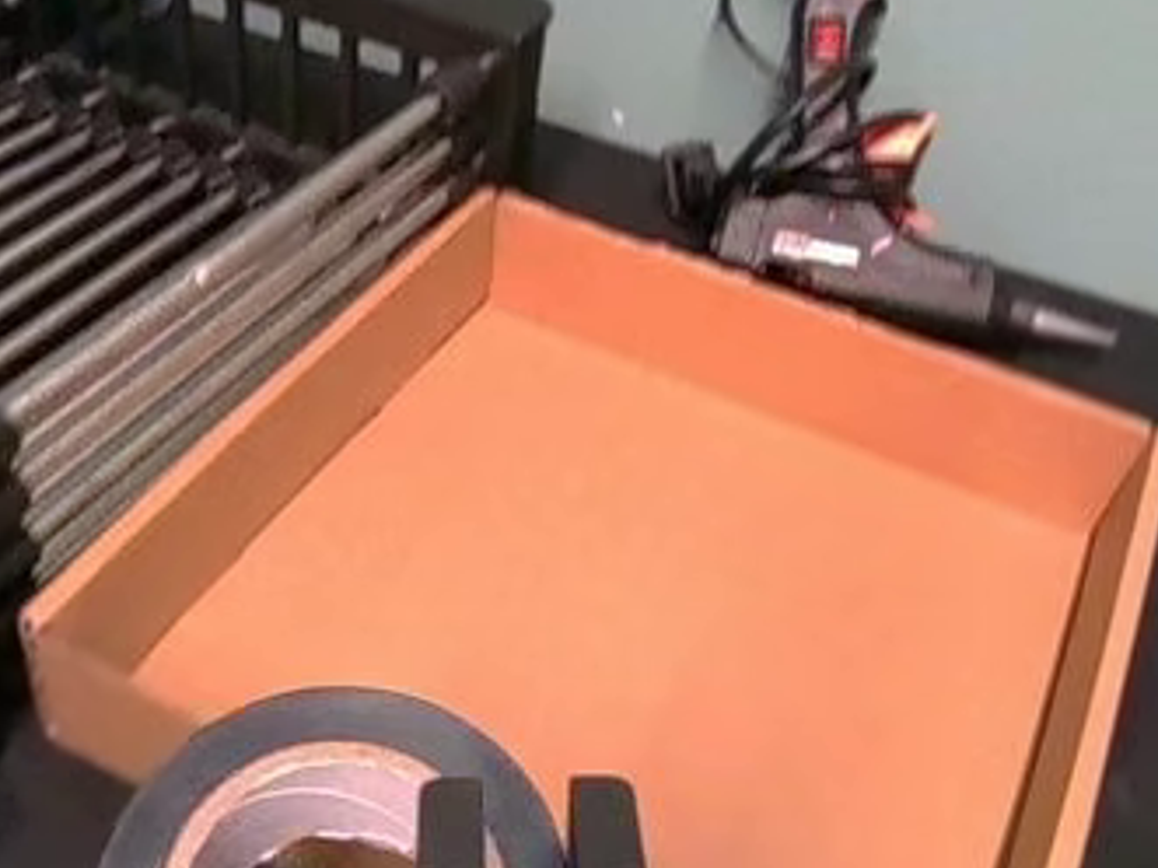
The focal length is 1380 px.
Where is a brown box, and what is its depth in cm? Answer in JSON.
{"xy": [743, 551], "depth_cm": 35.9}
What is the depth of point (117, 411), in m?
0.298
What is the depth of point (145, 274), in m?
0.422
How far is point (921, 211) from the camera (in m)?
0.476
